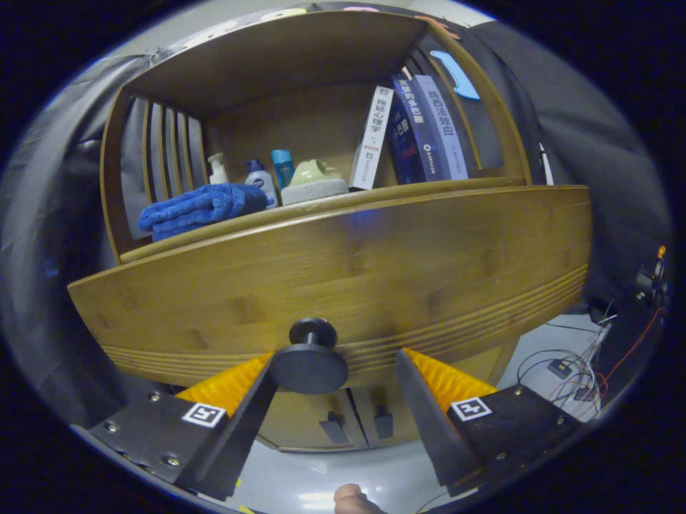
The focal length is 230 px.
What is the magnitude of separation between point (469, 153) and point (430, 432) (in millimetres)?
402

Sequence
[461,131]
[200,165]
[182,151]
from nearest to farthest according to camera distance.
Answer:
[461,131]
[182,151]
[200,165]

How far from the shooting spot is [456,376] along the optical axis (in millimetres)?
95

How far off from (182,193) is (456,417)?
0.536 m

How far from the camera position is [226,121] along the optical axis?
466 mm

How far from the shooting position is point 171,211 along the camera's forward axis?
24.3cm

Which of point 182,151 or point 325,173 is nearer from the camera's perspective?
point 325,173

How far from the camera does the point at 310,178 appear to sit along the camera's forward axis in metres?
0.240

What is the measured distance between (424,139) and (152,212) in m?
0.447

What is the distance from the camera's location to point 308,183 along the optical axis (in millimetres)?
236

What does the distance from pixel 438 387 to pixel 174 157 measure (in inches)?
21.87

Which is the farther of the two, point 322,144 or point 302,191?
point 322,144

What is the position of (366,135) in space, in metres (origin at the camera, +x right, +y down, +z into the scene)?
(0.041, -0.240, 0.350)

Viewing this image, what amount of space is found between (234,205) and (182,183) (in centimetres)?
25.3

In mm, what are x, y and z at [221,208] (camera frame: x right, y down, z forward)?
(-147, -70, 253)

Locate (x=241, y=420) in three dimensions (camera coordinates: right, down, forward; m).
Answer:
(-0.040, 0.074, 0.064)

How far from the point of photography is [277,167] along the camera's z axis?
17.16 inches

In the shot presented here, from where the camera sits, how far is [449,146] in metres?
0.315

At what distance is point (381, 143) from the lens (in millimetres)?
354

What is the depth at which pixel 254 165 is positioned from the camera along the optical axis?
449mm

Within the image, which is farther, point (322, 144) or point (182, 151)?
point (322, 144)

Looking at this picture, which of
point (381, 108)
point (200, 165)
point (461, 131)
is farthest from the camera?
point (200, 165)

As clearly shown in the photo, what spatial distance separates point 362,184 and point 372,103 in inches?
7.26
